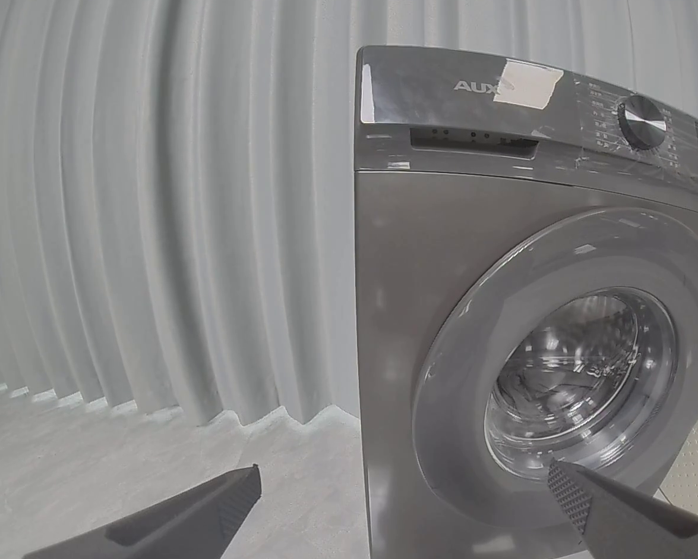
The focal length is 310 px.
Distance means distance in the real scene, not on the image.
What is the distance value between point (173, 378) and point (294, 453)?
486 mm

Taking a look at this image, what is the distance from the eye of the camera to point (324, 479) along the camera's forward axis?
72.9 centimetres

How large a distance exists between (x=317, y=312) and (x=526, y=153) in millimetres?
750

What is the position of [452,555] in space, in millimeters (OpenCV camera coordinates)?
(172, 497, 401)

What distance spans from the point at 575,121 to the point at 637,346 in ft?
1.156

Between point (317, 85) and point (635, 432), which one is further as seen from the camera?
point (317, 85)

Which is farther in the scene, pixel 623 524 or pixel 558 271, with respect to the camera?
pixel 558 271

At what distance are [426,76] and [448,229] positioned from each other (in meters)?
0.142

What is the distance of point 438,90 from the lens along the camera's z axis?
24.4cm

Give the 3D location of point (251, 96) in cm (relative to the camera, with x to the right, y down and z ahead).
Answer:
(-26.4, -48.0, 74.9)

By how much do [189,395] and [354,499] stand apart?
2.061ft

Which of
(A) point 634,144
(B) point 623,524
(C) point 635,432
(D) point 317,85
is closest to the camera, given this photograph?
(B) point 623,524

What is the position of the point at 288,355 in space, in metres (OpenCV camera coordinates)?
(-0.186, 0.226, 0.910)

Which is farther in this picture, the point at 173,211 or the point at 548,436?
the point at 173,211

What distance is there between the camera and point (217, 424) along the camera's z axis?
3.178 feet

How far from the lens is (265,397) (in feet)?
3.256

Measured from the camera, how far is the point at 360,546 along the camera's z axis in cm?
52.5

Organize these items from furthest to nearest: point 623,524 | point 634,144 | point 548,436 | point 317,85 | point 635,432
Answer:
1. point 317,85
2. point 548,436
3. point 635,432
4. point 634,144
5. point 623,524

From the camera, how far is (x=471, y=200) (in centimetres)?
26.9

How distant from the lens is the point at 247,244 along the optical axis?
88.4 cm

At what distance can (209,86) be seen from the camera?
73.3cm

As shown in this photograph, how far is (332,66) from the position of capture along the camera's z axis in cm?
72.2

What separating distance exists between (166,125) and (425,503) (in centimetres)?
106.0
